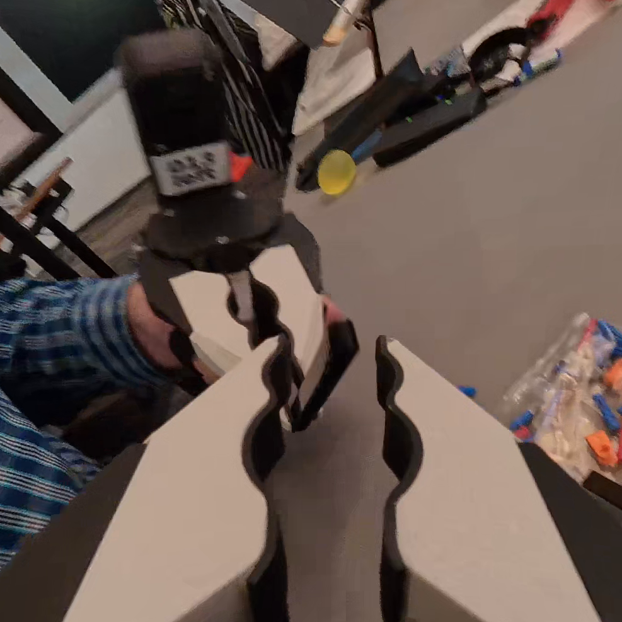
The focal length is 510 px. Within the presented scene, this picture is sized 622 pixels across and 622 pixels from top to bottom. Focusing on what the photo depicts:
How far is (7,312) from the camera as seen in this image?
42.5 cm

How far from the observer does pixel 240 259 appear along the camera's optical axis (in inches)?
11.01

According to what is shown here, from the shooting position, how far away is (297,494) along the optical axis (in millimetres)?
318

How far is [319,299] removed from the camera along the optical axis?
0.24m

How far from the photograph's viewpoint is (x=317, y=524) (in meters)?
0.29

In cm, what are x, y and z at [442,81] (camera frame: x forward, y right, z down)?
(65.5, 16.2, -26.7)

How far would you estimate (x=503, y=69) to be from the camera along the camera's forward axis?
2.065 feet

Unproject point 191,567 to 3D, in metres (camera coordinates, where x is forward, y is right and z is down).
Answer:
(0.066, -0.016, 0.036)

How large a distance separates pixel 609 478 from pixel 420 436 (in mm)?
174

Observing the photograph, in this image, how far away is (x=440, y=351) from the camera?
1.105 feet

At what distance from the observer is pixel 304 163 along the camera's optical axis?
76.8 centimetres

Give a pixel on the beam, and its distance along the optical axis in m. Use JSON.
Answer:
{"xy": [322, 374], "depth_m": 0.220}
